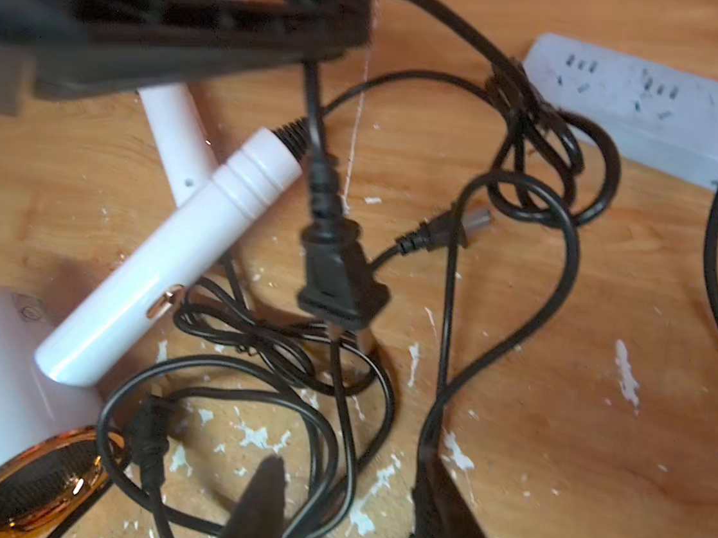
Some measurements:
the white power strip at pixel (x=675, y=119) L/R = Right
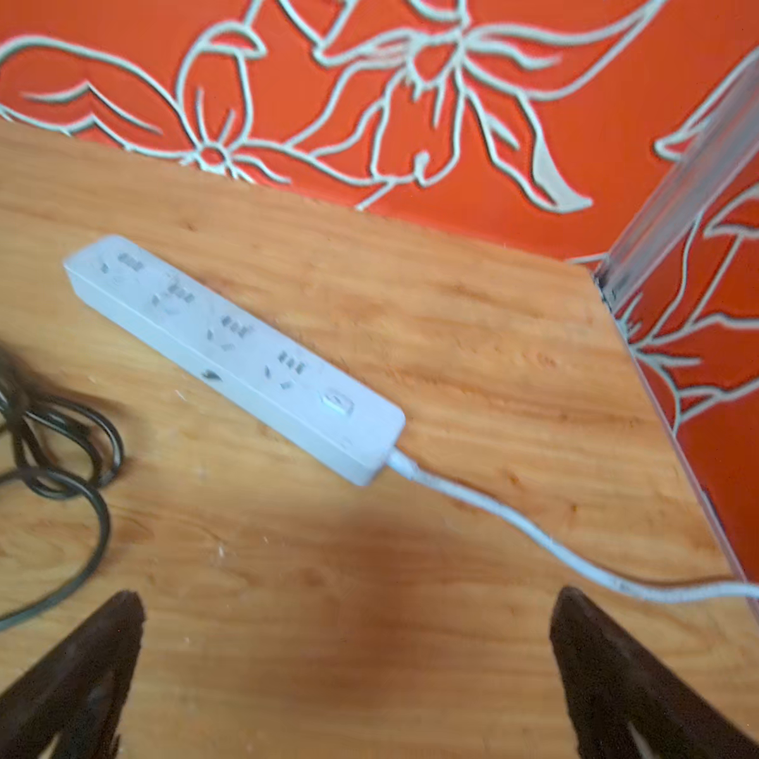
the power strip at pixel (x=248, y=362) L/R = Left
